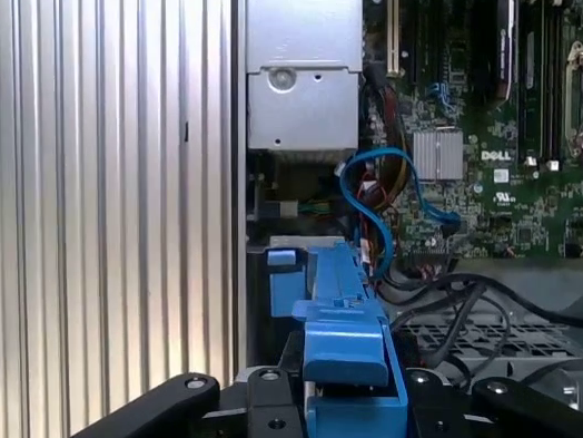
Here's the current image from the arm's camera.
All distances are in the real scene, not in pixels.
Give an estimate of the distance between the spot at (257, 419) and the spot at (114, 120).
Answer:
38.0 centimeters
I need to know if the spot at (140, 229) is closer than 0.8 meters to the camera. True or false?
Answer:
true
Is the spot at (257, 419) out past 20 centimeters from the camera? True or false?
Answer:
false
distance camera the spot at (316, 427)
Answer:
10.3 centimeters
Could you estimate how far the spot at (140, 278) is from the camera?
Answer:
41.7 centimeters
